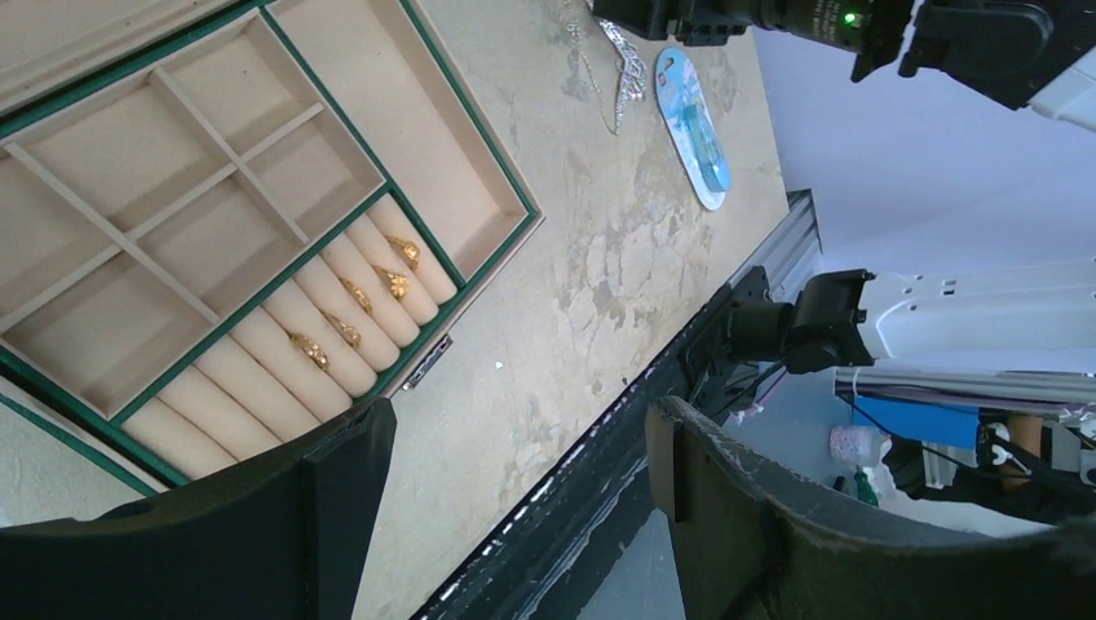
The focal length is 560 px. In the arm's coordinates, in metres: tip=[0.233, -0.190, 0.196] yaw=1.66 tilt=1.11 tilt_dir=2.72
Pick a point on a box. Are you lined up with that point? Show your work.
Box: at (272, 212)
Going straight down, the gripper lands at: (324, 385)
Offset right in the picture: about -0.024 m
Offset up in the picture: about 0.071 m
Picture right, in the arm's axes = (cos(yaw), sin(yaw)) = (cos(1.66), sin(1.66)) = (-0.089, 0.996)
Picture up, in the arm's axes = (-sin(yaw), cos(yaw)) = (-0.996, -0.089)
Move = offset right * picture right + offset up * picture up = -0.024 * (-0.089, 0.996) + 0.071 * (-0.996, -0.089) = (-0.069, -0.030) m
Target = tip + move = (0.233, -0.190) + (-0.069, -0.030) = (0.164, -0.220) m
Length of the move = sqrt((-0.069)^2 + (-0.030)^2) = 0.075 m
Lined up (within 0.02 m)? 0.075 >= 0.02, so no
